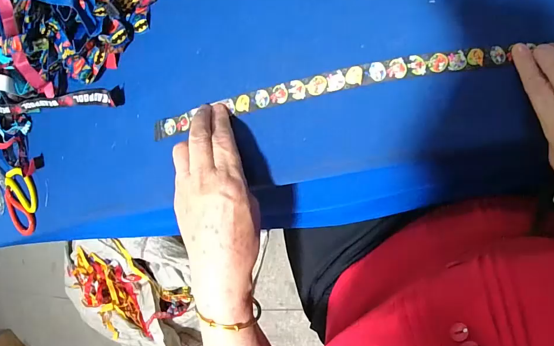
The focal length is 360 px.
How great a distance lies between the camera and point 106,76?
401 millimetres

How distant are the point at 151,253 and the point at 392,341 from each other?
96.2cm

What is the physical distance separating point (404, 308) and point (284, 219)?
0.741 ft

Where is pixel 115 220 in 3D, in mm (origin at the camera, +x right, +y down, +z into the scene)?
(-209, 54, 425)

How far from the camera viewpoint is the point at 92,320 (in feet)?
4.209

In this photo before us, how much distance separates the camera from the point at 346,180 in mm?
374

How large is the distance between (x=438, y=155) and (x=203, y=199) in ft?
0.728

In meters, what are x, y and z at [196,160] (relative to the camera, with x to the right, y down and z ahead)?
(-0.069, -0.011, 0.304)

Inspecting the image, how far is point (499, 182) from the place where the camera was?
1.111 ft

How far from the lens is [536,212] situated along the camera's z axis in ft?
1.005

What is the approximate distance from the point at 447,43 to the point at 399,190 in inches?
6.48

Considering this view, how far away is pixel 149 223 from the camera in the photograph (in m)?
0.405

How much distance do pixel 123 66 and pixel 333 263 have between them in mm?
346

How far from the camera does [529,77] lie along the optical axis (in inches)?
9.05

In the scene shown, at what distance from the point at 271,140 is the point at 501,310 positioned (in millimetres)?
242

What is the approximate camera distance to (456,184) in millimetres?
352

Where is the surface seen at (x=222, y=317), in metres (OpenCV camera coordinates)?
(-0.054, 0.128, 0.309)

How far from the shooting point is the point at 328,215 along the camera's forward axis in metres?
0.409
